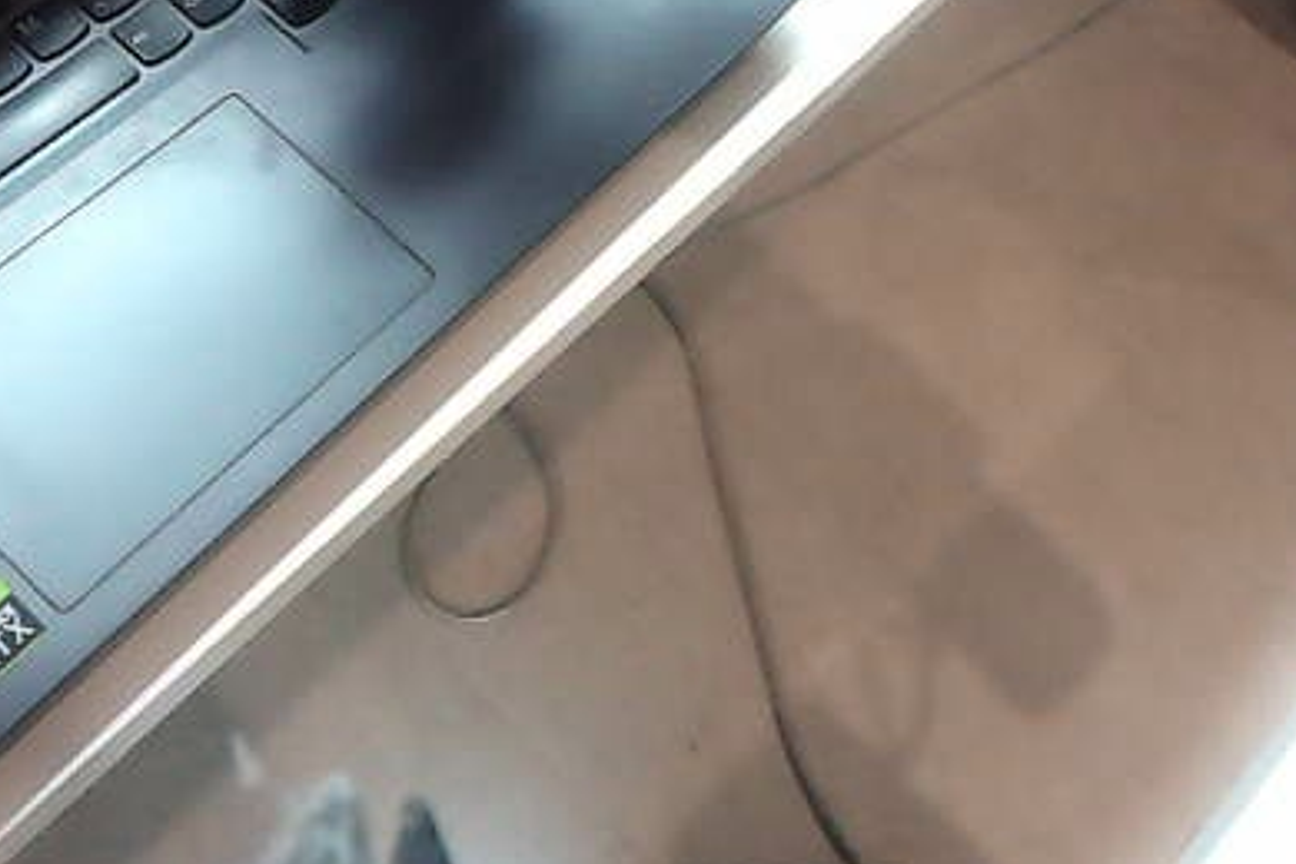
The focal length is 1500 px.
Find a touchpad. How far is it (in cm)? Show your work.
Location: (131, 353)
Endpoints: (49, 233), (245, 451)
Apparent size = sqrt((245 - 49)**2 + (451 - 233)**2) = 293 px
Real size ~ 7.4 cm
Distance = focal length * real size / apparent size = 1500 * 7.4 / 293 = 37.9 cm
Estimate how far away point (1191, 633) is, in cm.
122.8
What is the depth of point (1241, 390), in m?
1.345
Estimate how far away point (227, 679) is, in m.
1.080
